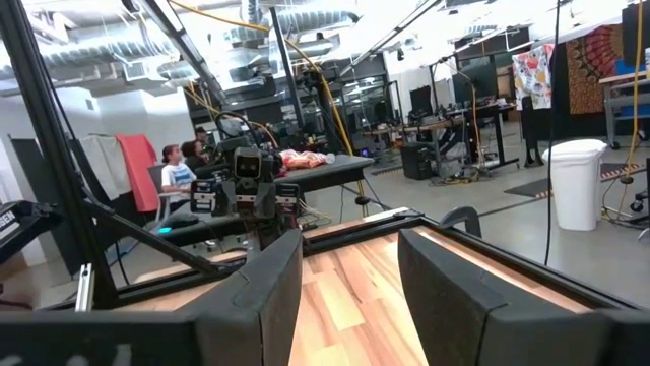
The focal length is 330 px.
(1) How far back from the lens is the spot at [417, 36]? (Unit: cm)
Solution: 549 cm
(2) What's the distance to the spot at [335, 264] from the camera position? (Unit: cm)
Solution: 69 cm
(3) what is distance between the spot at [483, 346] and the spot at [335, 264]
(Unit: cm)
Solution: 65 cm
(4) Estimate depth: the spot at [237, 42]. (Unit: cm)
Solution: 503 cm
(5) Say which is nearer to the lens: the spot at [596, 190] or the spot at [268, 98].
Solution: the spot at [596, 190]
(6) please estimate depth for the spot at [404, 331]
(Unit: cm)
Solution: 43 cm
(7) Please estimate how far the spot at [404, 331] lies from the spot at [268, 98]. (Unit: cm)
Solution: 545 cm
